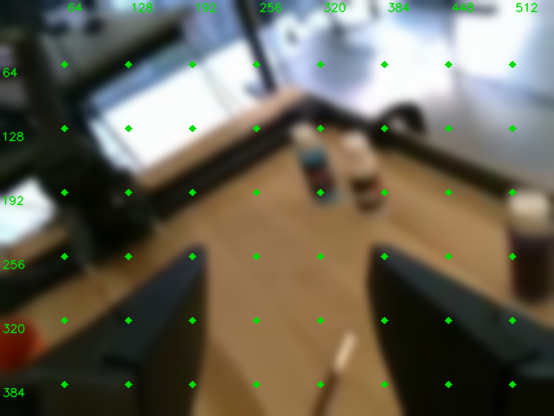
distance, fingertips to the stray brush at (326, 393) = 34.1 cm
